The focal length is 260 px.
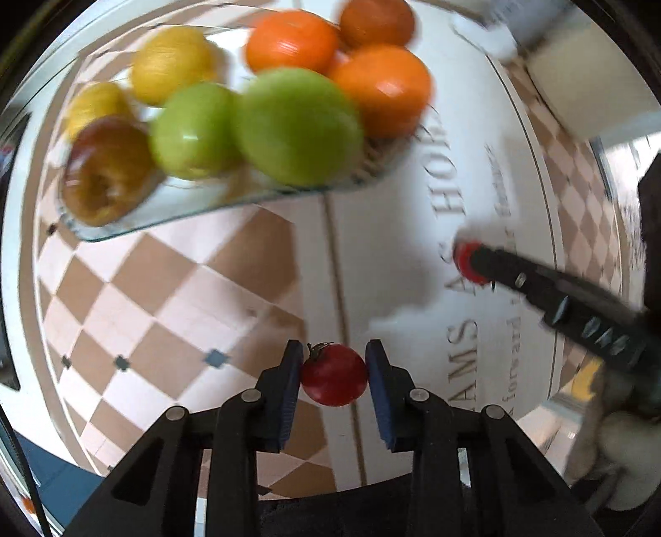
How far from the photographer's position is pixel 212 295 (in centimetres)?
15.0

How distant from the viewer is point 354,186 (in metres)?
0.163

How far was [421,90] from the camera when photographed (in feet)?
0.359

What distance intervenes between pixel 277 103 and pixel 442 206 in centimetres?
13.6

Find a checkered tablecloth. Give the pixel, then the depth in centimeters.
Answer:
(163, 288), 14.6 centimeters

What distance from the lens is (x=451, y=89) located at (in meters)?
0.180

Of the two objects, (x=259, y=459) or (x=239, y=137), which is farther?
(x=259, y=459)

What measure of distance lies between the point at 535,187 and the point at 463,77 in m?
0.136

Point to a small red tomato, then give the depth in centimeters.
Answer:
(333, 375), 10.2 centimeters

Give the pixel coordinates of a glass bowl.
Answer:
[230,204]

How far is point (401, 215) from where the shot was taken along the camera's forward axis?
6.60 inches

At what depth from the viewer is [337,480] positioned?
6.11 inches

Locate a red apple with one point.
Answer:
(107, 171)

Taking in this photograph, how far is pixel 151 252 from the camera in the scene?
0.145 meters

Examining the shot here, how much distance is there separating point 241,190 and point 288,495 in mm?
238

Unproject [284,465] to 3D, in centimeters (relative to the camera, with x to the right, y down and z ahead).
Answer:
(-3.6, 15.0, 15.1)

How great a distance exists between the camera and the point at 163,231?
0.482ft

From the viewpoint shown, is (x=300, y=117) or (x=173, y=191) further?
(x=173, y=191)

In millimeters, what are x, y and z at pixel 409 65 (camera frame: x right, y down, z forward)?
(42, -112, 103)

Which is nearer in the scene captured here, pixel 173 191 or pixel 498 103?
pixel 173 191

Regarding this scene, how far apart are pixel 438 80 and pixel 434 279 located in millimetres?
190
